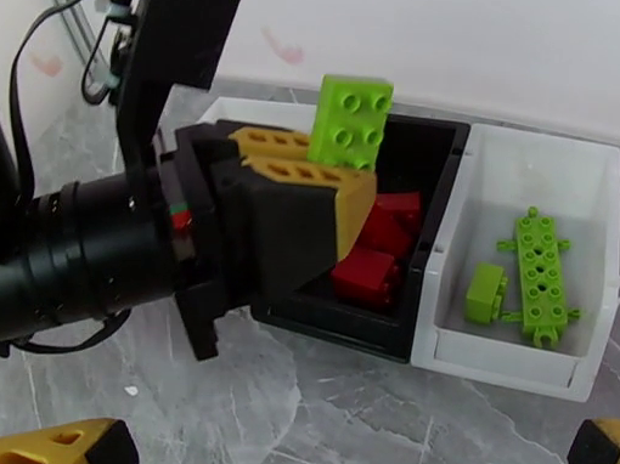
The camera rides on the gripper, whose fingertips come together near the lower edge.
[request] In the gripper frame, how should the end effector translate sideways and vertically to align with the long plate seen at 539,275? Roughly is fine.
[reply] 14cm to the right, then 12cm down
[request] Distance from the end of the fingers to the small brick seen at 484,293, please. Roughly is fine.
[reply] around 26cm
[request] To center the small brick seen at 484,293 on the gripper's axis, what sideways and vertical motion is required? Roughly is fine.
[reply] 9cm to the right, then 12cm down
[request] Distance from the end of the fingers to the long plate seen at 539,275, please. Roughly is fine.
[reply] around 30cm
